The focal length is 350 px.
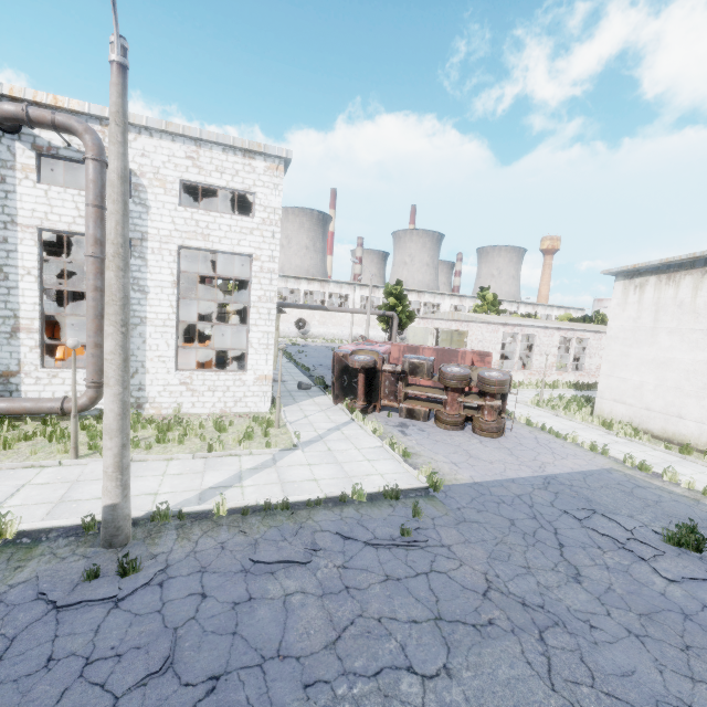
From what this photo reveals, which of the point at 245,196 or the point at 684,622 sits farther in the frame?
the point at 245,196

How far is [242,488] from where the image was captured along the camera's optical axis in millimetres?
9242

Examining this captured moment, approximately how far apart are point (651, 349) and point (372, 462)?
15332 mm

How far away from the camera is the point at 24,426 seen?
12180mm

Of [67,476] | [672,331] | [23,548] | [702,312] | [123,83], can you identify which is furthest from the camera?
[672,331]

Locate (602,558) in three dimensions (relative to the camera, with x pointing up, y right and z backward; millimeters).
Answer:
(-4388, 5335, -7570)

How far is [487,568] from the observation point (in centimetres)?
697

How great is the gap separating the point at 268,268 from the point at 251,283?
0.99m

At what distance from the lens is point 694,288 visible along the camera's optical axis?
15633mm

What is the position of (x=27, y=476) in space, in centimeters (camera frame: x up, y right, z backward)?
(-313, -830, -899)

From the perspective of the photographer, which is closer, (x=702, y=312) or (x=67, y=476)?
(x=67, y=476)

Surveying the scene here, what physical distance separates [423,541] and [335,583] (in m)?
2.21

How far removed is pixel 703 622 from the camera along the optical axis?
19.9ft

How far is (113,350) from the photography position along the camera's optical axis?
6.28 m

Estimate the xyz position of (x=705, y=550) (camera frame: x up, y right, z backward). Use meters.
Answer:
(-4.41, 7.86, -7.90)

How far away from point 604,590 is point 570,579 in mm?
556

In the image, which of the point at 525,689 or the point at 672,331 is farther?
the point at 672,331

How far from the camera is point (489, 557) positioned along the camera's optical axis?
7.31m

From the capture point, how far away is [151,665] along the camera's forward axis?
457 cm

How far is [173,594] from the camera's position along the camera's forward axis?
5.75m

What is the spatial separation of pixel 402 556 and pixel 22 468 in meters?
10.0

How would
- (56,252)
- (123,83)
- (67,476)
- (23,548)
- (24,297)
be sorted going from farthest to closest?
(56,252) → (24,297) → (67,476) → (23,548) → (123,83)

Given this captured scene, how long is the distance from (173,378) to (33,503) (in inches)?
283
